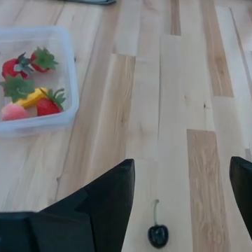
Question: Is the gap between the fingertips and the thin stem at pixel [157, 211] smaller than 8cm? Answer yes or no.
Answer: no

